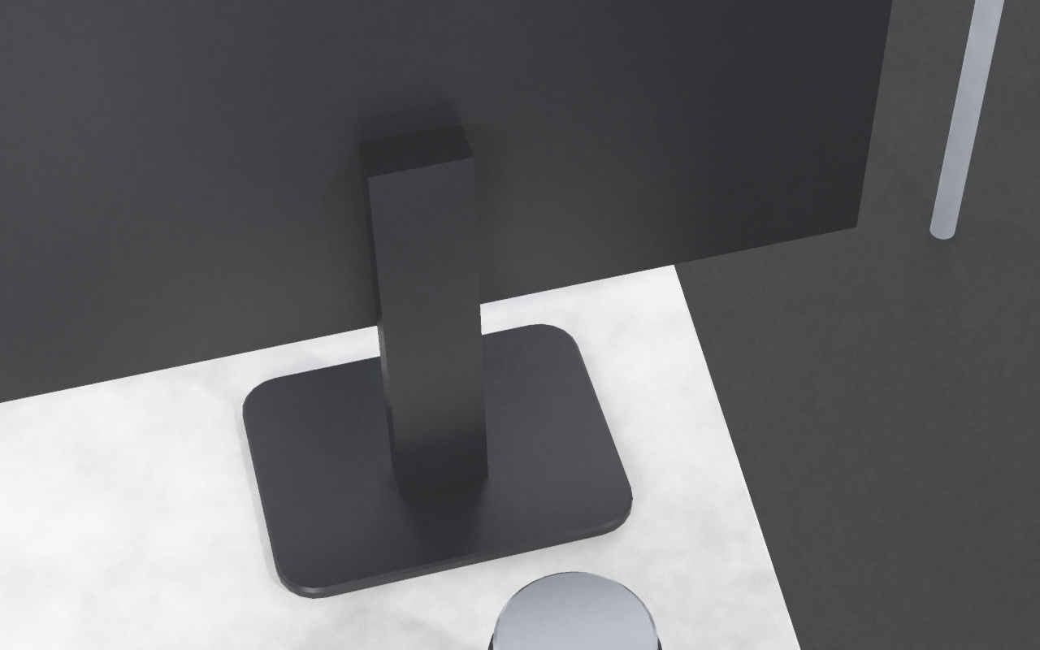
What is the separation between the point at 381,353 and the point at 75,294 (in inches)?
7.10

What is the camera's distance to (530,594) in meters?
0.98

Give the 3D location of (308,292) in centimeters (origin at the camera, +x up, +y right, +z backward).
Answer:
(1.8, -11.7, -108.6)

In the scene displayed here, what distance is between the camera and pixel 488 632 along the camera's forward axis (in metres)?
1.15

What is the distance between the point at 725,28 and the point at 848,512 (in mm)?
1057

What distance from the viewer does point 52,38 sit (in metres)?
0.92

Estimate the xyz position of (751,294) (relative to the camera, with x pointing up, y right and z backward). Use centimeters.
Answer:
(3.4, 25.7, -219.5)

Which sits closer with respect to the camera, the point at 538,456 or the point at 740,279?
the point at 538,456

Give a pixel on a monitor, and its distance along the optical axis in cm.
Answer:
(404, 226), 103.0 cm

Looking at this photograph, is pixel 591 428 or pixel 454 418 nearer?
pixel 454 418

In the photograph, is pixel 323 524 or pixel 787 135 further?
pixel 323 524

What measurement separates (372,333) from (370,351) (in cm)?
1.6

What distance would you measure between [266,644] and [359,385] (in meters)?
0.19

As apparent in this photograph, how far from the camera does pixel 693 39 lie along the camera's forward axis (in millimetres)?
1022

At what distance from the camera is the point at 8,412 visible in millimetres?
1262

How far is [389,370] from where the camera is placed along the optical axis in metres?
1.11

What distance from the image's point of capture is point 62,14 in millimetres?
909

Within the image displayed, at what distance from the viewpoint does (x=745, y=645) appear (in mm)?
1138
